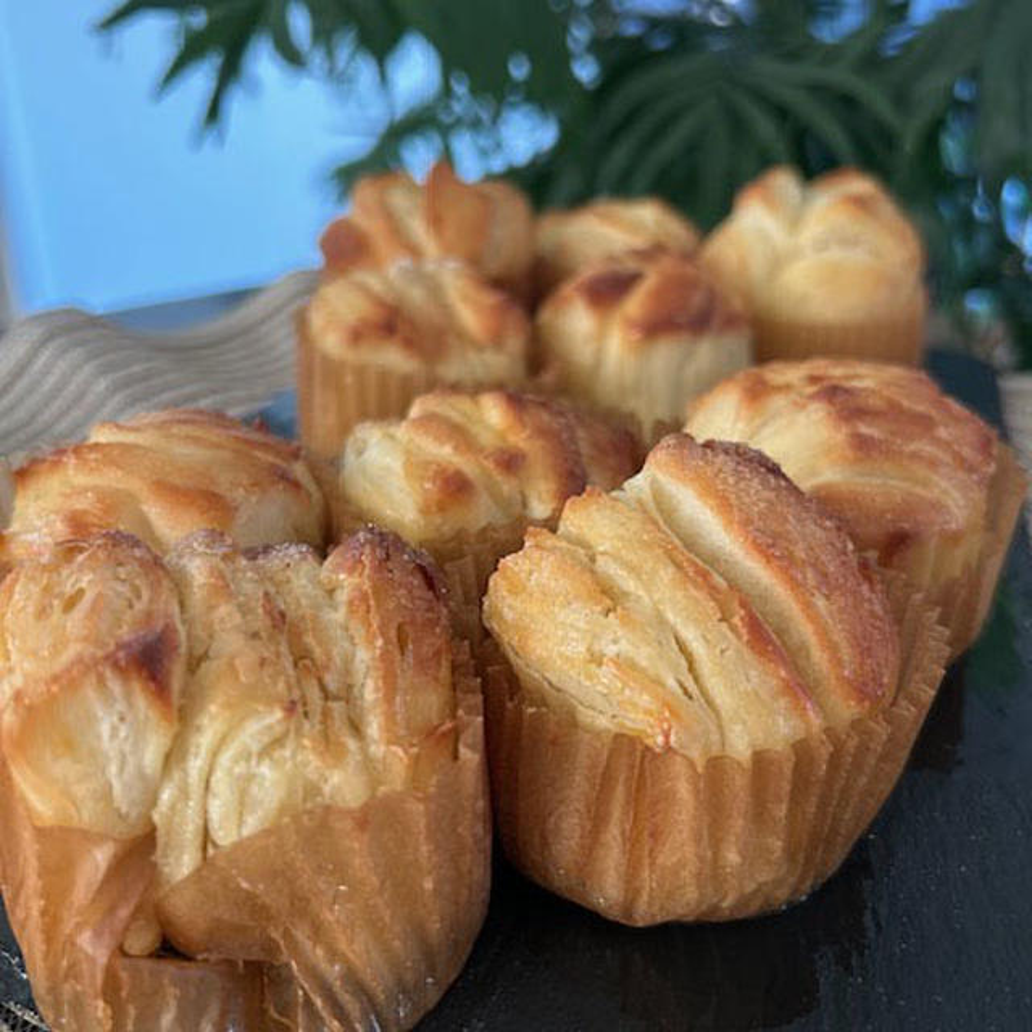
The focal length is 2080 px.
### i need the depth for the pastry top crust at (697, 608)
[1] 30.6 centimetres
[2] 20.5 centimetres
1

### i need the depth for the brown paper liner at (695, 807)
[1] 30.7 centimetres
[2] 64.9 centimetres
1

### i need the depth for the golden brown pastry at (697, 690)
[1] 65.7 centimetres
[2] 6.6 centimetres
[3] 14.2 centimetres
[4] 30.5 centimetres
4

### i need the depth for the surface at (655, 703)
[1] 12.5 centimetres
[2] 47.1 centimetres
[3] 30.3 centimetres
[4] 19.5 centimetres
3

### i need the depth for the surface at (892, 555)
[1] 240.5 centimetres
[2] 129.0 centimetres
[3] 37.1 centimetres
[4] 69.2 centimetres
3

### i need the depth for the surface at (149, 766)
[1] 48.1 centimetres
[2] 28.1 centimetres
2

